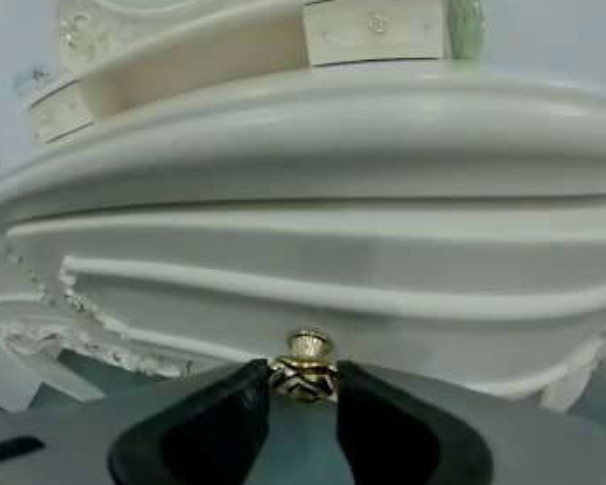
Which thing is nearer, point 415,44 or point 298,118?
point 298,118

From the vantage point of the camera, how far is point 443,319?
97mm

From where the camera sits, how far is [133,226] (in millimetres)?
104

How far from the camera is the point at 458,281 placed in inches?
3.55

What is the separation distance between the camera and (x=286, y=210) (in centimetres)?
9.2

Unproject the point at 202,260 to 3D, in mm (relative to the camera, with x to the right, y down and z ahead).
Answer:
(-42, 7, 106)

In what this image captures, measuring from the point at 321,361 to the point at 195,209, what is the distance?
0.08 m

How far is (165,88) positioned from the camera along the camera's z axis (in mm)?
393

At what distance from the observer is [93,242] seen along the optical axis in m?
0.12

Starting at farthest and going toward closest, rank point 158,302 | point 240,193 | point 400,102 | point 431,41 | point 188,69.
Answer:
point 188,69
point 431,41
point 158,302
point 240,193
point 400,102

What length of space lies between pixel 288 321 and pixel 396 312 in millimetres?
47

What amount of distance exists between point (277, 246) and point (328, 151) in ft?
0.13

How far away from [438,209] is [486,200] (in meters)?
0.02

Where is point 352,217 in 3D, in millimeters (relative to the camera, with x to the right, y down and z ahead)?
(17, -8, 88)

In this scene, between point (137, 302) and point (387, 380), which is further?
point (137, 302)

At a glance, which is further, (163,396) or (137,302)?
(137,302)

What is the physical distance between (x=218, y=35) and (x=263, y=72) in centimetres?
9.2

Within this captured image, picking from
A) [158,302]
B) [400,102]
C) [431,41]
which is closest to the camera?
[400,102]

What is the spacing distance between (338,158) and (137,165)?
0.07m

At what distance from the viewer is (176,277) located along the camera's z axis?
11.0cm

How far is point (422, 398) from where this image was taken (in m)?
0.07

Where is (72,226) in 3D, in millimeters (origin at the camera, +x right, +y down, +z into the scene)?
(-123, -7, 113)

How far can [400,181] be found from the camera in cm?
7.6
